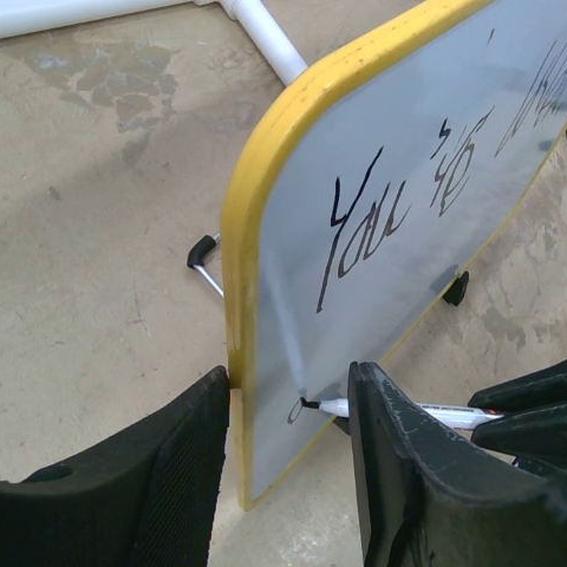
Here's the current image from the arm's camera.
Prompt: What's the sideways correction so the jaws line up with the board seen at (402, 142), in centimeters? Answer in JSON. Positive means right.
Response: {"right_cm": 2.7}

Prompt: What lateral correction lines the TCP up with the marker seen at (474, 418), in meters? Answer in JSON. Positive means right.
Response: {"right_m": 0.075}

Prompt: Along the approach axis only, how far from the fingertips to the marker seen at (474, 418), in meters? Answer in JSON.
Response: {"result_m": 0.026}

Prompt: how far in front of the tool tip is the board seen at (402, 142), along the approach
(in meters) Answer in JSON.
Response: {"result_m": 0.030}

